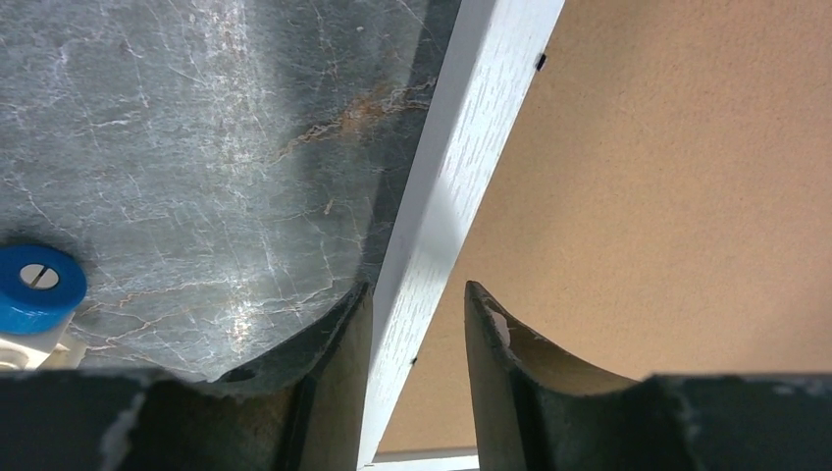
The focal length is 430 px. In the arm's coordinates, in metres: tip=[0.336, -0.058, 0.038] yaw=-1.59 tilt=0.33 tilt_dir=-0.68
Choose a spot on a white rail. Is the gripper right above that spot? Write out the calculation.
White rail: pixel (461, 167)
Where the gripper would land: (417, 289)
Error right in the image ≈ 0.013 m
Error up in the image ≈ 0.047 m
Image right, in the arm's axes = (cos(yaw), sin(yaw)) = (cos(-1.59), sin(-1.59)) = (-0.019, -1.000)
Image up, in the arm's axes = (-sin(yaw), cos(yaw)) = (1.000, -0.019)
Move = error right × image right + error up × image up = 0.013 × (-0.019, -1.000) + 0.047 × (1.000, -0.019) = (0.047, -0.014) m
New position = tip + move = (0.336, -0.058) + (0.047, -0.014) = (0.383, -0.072) m
Length of the move = √(0.047² + (-0.014)²) = 0.049 m
Lined up (within 0.02 m)? 0.049 ≥ 0.02, so no
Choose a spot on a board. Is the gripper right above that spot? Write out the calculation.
Board: pixel (667, 196)
Where the gripper would land: (417, 289)
Error right in the image ≈ 0.105 m
Error up in the image ≈ 0.018 m
Image right, in the arm's axes = (cos(yaw), sin(yaw)) = (cos(-1.59), sin(-1.59)) = (-0.019, -1.000)
Image up, in the arm's axes = (-sin(yaw), cos(yaw)) = (1.000, -0.019)
Move = error right × image right + error up × image up = 0.105 × (-0.019, -1.000) + 0.018 × (1.000, -0.019) = (0.016, -0.105) m
New position = tip + move = (0.336, -0.058) + (0.016, -0.105) = (0.352, -0.163) m
Length of the move = √(0.016² + (-0.105)²) = 0.106 m
Lined up (within 0.02 m)? 0.106 ≥ 0.02, so no
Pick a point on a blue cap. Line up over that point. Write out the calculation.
Blue cap: pixel (37, 289)
Where the gripper would land: (417, 289)
Error right in the image ≈ -0.118 m
Error up in the image ≈ 0.013 m
Image right, in the arm's axes = (cos(yaw), sin(yaw)) = (cos(-1.59), sin(-1.59)) = (-0.019, -1.000)
Image up, in the arm's axes = (-sin(yaw), cos(yaw)) = (1.000, -0.019)
Move = error right × image right + error up × image up = -0.118 × (-0.019, -1.000) + 0.013 × (1.000, -0.019) = (0.015, 0.118) m
New position = tip + move = (0.336, -0.058) + (0.015, 0.118) = (0.351, 0.060) m
Length of the move = √(0.015² + 0.118²) = 0.119 m
Already lined up (within 0.02 m)? 0.119 ≥ 0.02, so no
